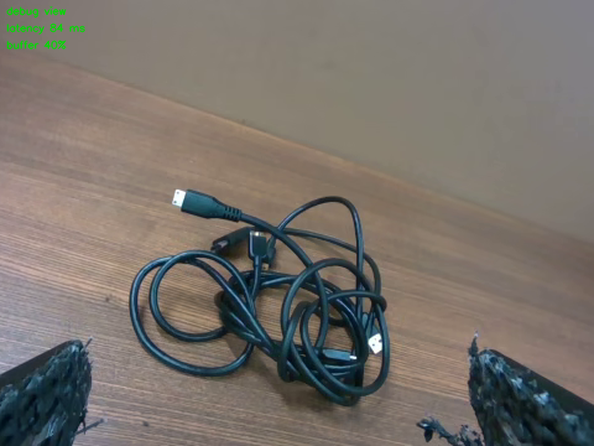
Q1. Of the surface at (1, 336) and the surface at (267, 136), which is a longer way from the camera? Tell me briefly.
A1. The surface at (267, 136) sits farther back.

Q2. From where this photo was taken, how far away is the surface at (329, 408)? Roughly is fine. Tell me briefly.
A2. Somewhere near 10 inches.

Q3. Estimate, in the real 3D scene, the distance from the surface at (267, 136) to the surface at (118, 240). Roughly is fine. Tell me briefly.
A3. It comes to 12 inches.

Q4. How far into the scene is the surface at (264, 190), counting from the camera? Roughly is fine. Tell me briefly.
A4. Looks like 18 inches.

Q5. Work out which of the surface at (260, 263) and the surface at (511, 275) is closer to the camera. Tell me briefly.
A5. That's the surface at (260, 263).

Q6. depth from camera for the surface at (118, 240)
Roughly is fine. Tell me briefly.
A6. The surface at (118, 240) sits about 12 inches away.

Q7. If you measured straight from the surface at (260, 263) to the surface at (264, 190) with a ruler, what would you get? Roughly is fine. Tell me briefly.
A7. Around 6 inches.

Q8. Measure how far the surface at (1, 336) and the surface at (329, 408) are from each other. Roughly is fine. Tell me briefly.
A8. My estimate is 8 inches.

